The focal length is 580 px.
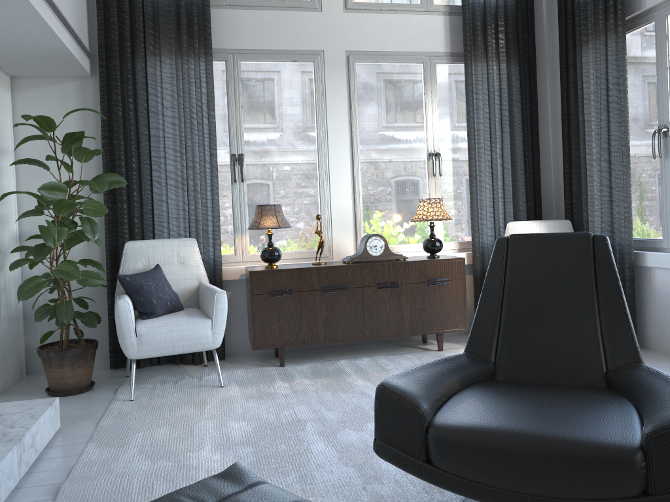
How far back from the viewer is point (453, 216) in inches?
170

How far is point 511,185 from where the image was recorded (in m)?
4.25

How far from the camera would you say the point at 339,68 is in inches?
161

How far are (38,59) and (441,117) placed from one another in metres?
2.66

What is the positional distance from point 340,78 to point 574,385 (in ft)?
9.31

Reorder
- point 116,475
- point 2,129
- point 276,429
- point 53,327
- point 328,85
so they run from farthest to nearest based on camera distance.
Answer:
point 328,85 > point 53,327 > point 2,129 > point 276,429 > point 116,475

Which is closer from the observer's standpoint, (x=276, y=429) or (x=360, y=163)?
(x=276, y=429)

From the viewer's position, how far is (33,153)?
3.69m

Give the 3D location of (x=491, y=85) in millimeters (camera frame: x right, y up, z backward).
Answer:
(1124, 1023, -4177)

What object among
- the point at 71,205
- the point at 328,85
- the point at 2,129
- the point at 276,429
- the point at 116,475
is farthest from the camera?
the point at 328,85

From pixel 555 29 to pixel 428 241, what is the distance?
201 centimetres

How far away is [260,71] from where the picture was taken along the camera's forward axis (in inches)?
158

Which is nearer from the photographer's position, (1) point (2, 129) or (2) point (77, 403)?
(2) point (77, 403)

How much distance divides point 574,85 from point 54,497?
3864 millimetres

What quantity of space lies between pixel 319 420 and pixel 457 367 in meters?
0.94

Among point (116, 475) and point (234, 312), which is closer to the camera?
point (116, 475)

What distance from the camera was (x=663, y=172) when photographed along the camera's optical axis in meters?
3.47

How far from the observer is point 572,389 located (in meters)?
1.75

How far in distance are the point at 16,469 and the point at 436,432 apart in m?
1.52

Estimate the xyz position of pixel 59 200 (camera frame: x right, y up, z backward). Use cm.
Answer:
(-136, 13, -286)

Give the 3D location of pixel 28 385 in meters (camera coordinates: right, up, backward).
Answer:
(-1.81, -0.93, -3.43)

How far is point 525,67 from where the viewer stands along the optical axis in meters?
4.31

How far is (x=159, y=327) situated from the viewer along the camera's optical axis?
10.1 feet
